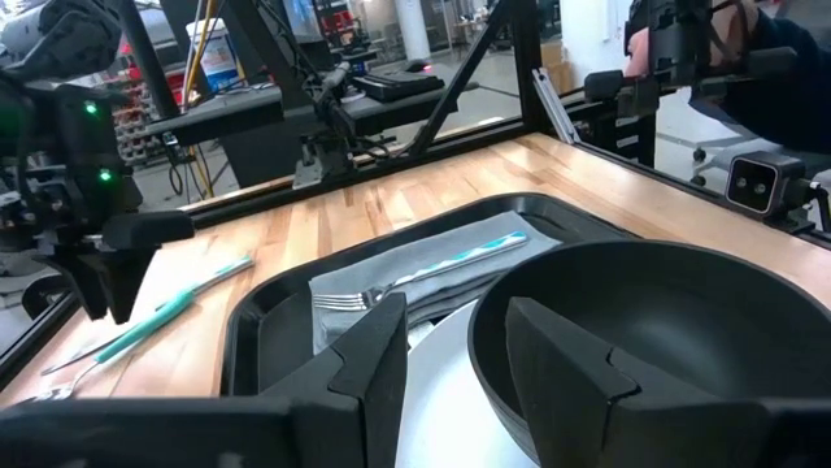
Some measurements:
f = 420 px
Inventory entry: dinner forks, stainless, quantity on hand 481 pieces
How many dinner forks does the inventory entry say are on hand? 481 pieces
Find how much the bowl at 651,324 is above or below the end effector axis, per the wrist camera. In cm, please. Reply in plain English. 7.7 centimeters down in the wrist view.
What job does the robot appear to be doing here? Setting or clearing a table
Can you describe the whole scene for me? A robot's gripper reaches over a wooden tabletop toward a black bowl, a white plate and a black tray holding a folded grey cloth with a fork on it. More utensils with teal handles lie on the table to the left, near another robot gripper with green lights. Behind the table is a workshop-like room with metal framing, a keyboard and a white bucket.
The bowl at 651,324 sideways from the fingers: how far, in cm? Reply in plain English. Looks like 12.6 centimeters to the right.
